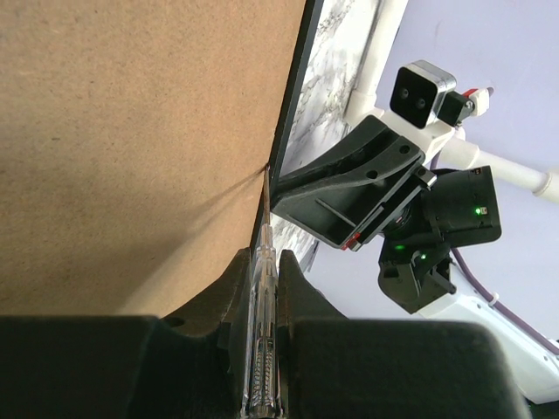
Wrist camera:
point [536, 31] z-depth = 0.558 m.
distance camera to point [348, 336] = 0.032 m.
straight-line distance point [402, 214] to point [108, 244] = 0.276 m.
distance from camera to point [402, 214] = 0.326 m.
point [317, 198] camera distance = 0.247 m.
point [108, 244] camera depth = 0.110 m.
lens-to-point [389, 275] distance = 0.369 m.
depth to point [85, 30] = 0.074 m.
